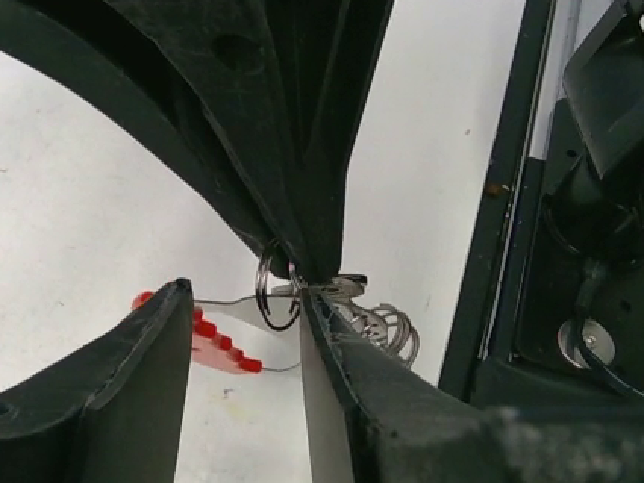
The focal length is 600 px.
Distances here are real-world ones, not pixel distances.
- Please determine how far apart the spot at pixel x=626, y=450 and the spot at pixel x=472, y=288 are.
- 0.340 m
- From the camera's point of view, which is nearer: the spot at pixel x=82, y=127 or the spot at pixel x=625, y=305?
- the spot at pixel x=625, y=305
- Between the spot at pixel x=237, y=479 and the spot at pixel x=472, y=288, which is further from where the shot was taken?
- the spot at pixel x=472, y=288
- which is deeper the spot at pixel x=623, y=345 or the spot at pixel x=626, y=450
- the spot at pixel x=623, y=345
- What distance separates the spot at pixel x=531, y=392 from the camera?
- 0.334 m
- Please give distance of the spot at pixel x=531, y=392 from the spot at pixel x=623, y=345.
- 0.058 m
